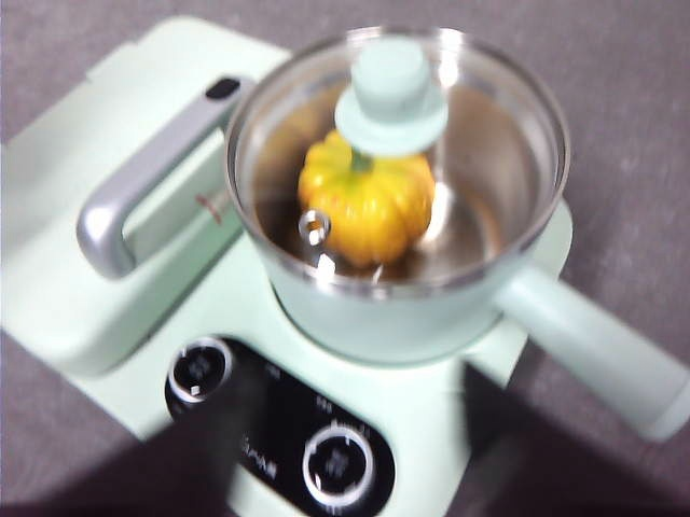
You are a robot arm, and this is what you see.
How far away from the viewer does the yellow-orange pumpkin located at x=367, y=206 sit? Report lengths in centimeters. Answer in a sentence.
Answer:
The camera is separated from the yellow-orange pumpkin located at x=367, y=206 by 26.2 centimeters.
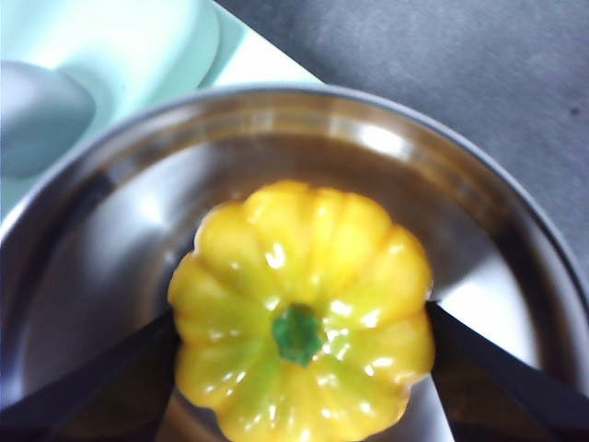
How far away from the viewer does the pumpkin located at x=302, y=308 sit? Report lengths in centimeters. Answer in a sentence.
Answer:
The camera is separated from the pumpkin located at x=302, y=308 by 9.7 centimeters.
